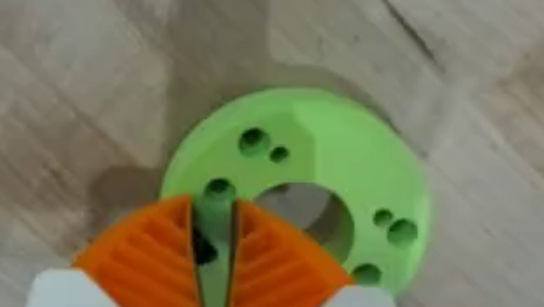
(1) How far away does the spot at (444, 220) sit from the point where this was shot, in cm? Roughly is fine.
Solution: Somewhere near 23 cm.
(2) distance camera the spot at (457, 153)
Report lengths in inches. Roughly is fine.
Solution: Approximately 9 in.
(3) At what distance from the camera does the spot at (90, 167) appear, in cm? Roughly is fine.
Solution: 21 cm or so.
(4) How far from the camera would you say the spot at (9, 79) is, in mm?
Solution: Looks like 197 mm.
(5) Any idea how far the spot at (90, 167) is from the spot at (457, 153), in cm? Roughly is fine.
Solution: Best guess: 12 cm.
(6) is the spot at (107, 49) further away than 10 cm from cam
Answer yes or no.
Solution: yes
